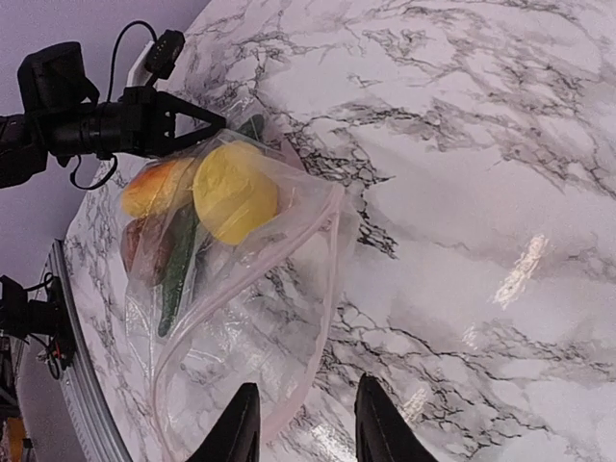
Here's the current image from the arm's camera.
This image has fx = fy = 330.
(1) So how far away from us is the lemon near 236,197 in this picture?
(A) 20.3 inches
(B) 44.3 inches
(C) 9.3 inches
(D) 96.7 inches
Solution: C
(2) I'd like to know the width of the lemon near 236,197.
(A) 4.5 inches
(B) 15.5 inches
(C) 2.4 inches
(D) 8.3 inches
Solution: C
